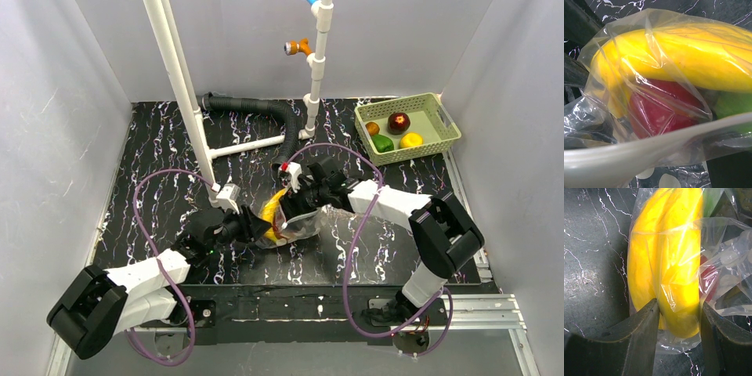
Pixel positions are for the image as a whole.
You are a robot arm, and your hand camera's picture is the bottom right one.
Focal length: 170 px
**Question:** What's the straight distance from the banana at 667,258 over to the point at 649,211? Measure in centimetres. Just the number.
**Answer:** 5.1

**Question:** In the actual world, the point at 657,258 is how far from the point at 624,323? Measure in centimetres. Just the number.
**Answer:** 6.0

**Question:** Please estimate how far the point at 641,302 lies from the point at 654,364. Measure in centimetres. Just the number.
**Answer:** 10.3

